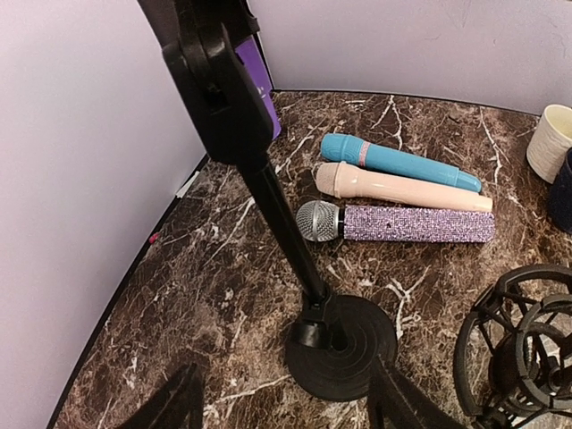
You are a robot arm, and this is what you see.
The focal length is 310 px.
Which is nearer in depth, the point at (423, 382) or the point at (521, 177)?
point at (423, 382)
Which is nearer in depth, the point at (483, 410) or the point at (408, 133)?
point at (483, 410)
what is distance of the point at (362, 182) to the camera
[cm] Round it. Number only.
38
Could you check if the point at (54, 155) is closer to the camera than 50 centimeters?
yes
